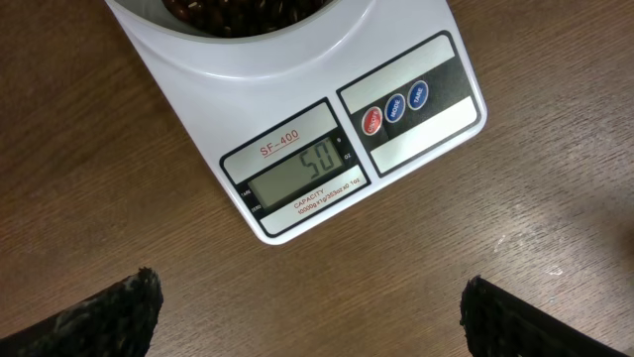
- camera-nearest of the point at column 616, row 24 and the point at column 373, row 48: The point at column 373, row 48.
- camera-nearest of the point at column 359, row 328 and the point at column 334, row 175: The point at column 334, row 175.
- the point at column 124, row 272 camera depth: 20.4 centimeters.
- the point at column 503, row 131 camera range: 20.3 centimeters.
